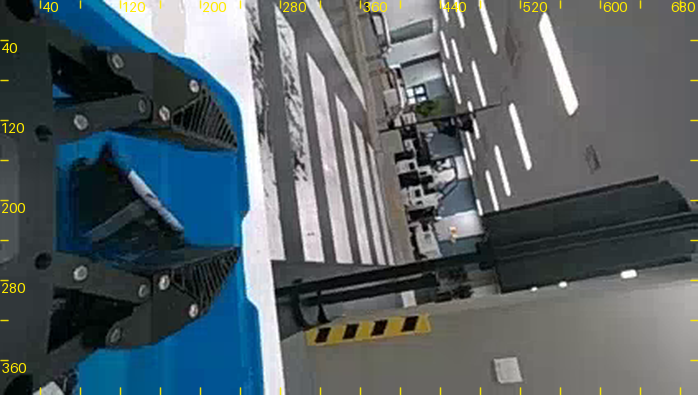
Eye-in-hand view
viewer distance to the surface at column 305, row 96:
3.3 m
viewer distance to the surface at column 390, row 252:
6.3 m
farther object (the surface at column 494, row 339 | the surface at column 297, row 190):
the surface at column 297, row 190
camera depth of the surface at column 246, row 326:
0.3 m
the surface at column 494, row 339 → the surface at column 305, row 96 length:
2.5 m
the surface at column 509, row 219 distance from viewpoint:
1.5 m
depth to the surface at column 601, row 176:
3.7 m
